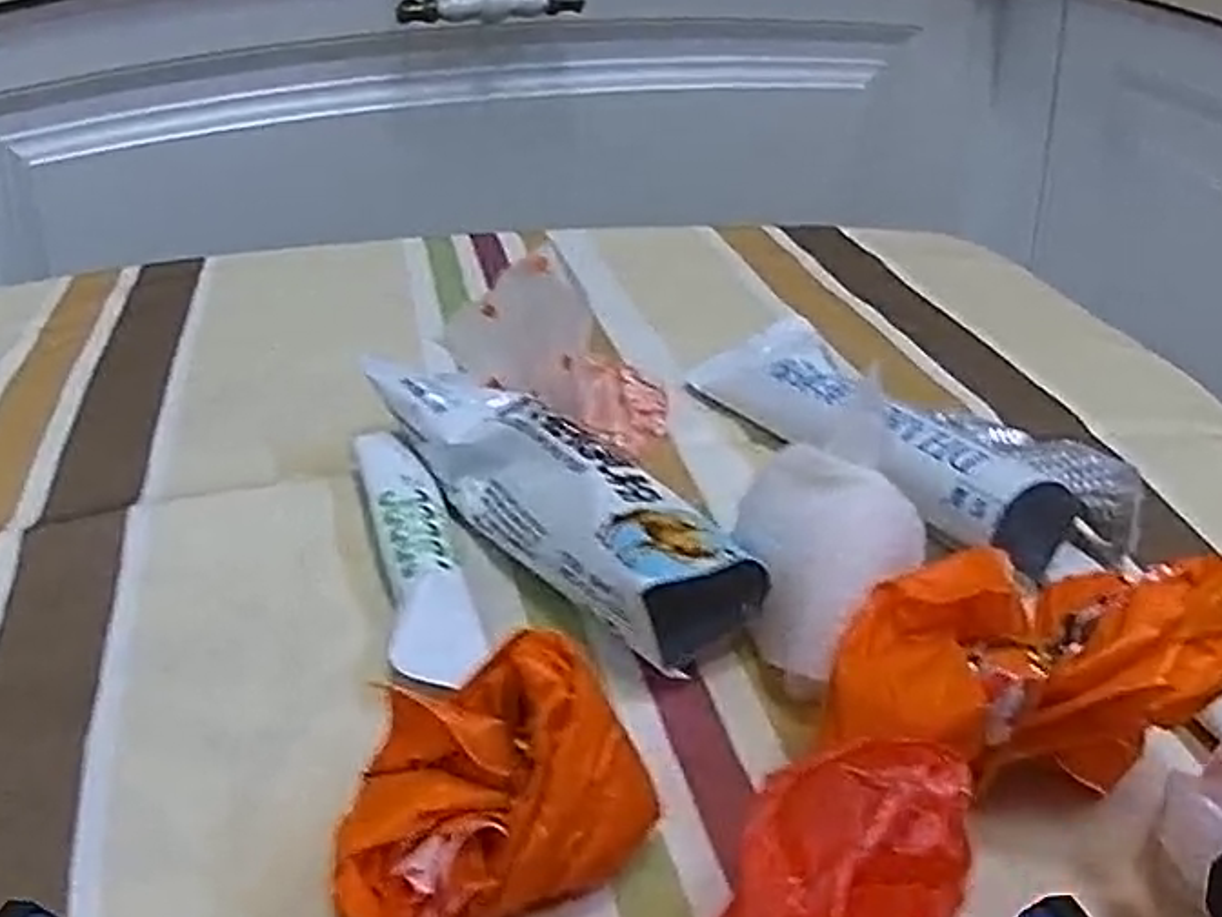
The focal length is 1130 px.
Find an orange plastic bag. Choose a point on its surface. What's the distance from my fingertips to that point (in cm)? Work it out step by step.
Where the fingertips would meet: at (541, 893), depth ≈ 13.1 cm
Orange plastic bag: at (513, 792), depth ≈ 17.5 cm
Ahead = object depth - fingertip depth = 17.5 - 13.1 = 4.4 cm
Right of the fingertips ≈ -0.4 cm
Down from the fingertips ≈ -0.5 cm
Straight-line distance = √(ahead² + right² + down²) = √(4.4² + (-0.4)² + (-0.5)²) = 4.4 cm
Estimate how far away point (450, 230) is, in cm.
71.2
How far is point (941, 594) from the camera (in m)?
0.203
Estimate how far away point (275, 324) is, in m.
0.397
